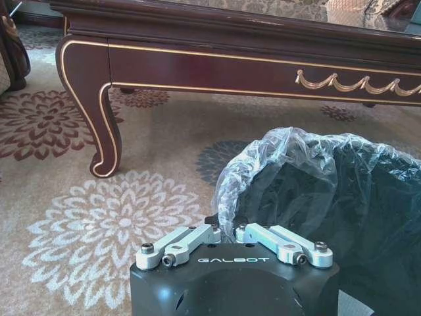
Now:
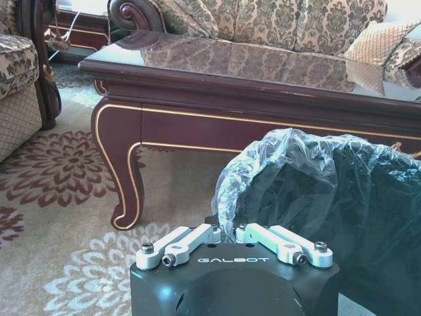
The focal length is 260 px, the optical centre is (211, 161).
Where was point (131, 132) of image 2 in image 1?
[100, 72]
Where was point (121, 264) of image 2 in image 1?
[102, 206]
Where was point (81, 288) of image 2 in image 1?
[64, 228]
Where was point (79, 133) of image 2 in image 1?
[52, 92]
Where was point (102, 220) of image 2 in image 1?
[82, 170]
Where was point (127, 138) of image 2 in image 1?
[97, 79]
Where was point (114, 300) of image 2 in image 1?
[97, 236]
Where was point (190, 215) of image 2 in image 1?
[170, 162]
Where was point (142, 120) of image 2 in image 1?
[109, 57]
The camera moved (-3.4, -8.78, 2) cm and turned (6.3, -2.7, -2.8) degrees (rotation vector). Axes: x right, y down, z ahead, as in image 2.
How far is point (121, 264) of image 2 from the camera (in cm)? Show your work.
Same point in image 1: (102, 206)
Lens distortion: small
Corrected for the turn = (102, 206) rotated by (-6.3, 2.7, 2.8) degrees = (111, 230)
Disparity in y = 230 − 264 = -34 px
Pixels from centre = 230 − 161 = 69 px
Depth = (focal length × move down − pixels from centre × move ahead) ÷ disparity = (260 × (-8.78) − 69 × 2) ÷ (-34) = (-2282.8 − 138) ÷ (-34) = -2420.8 ÷ (-34) = 71.2 cm
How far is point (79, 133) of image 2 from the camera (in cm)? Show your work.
Same point in image 1: (52, 92)
Lens distortion: small
Corrected for the turn = (52, 92) rotated by (-6.3, 2.7, 2.8) degrees = (75, 116)
Disparity in y = 116 − 133 = -17 px
Pixels from centre = 116 − 161 = -45 px
Depth = (focal length × move down − pixels from centre × move ahead) ÷ disparity = (260 × (-8.78) − (-45) × 2) ÷ (-17) = (-2282.8 − (-90)) ÷ (-17) = -2192.8 ÷ (-17) = 129.0 cm
